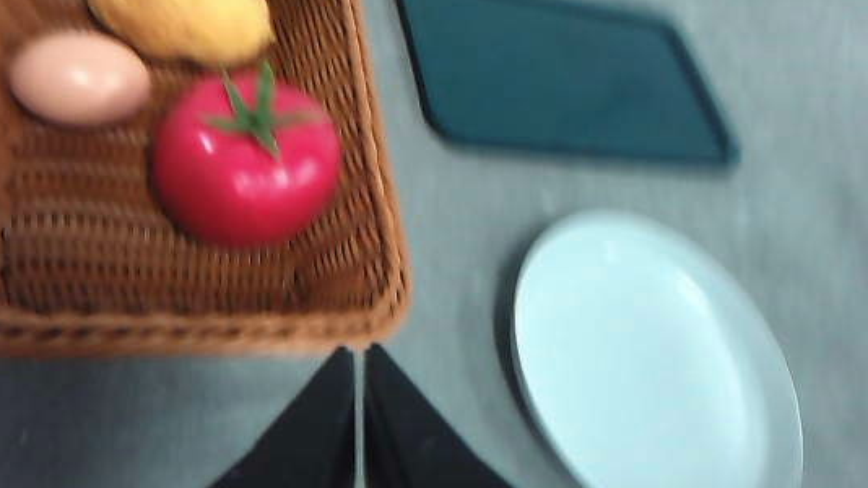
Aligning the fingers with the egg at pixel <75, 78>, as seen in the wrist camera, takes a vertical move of 0.002 metres up.
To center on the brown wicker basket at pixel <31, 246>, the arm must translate left.
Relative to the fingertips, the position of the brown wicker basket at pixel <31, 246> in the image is higher.
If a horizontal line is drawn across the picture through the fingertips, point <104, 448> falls below it.
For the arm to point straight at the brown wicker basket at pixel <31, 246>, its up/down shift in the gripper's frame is 0.064 metres down.
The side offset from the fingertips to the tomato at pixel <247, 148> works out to 0.047 metres left.
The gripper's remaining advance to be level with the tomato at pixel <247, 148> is 0.185 metres.
